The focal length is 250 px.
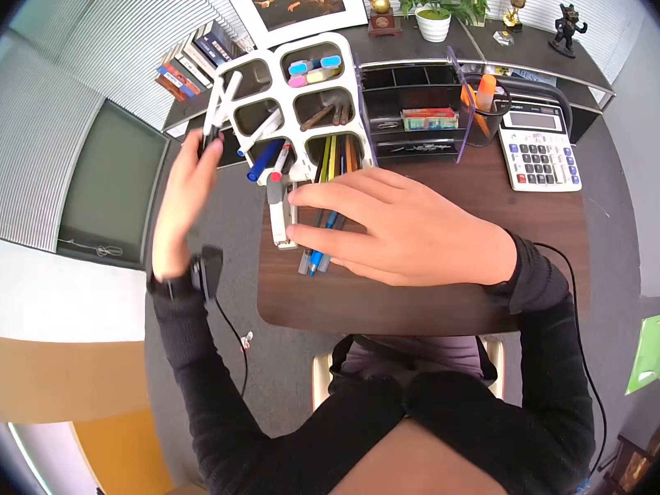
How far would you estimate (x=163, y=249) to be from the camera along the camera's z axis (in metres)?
0.231

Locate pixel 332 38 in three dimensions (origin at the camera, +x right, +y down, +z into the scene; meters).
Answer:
(0.003, -0.261, 0.237)

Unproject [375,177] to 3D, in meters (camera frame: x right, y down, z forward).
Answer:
(0.031, -0.048, 0.169)

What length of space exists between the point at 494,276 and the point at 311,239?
14.6 cm

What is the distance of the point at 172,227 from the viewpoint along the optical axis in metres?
0.225

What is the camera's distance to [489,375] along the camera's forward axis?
478 millimetres

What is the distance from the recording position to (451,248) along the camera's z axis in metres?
0.157

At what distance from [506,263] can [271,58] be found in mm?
361

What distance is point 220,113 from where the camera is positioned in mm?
239

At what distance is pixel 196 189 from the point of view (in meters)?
0.227

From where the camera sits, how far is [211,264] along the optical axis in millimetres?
284

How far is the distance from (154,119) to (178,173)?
2.040 metres

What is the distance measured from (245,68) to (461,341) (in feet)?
2.302

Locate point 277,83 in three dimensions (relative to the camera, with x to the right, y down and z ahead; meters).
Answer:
(-0.073, -0.226, 0.292)

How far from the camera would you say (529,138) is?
0.296 m

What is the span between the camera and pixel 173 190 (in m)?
0.221
